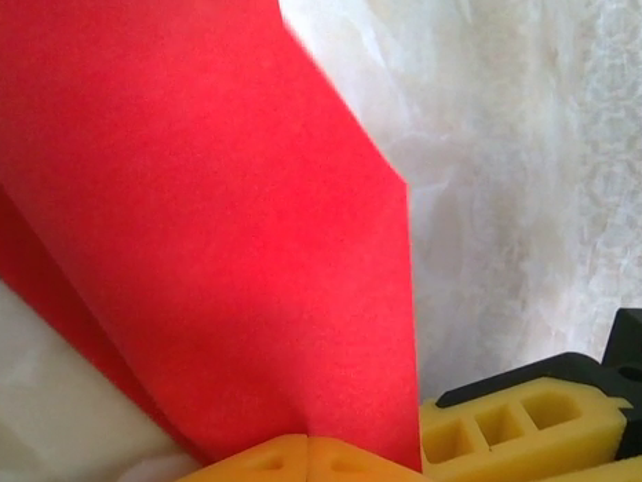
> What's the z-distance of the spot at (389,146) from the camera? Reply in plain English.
128 mm.
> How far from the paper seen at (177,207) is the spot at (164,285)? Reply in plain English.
Around 11 mm, point to point.
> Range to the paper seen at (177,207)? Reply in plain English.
Looks like 72 mm.
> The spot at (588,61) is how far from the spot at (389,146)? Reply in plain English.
Approximately 189 mm.
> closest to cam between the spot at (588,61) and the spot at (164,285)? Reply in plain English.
Should be the spot at (164,285).
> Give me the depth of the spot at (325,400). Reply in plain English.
Looks like 90 mm.
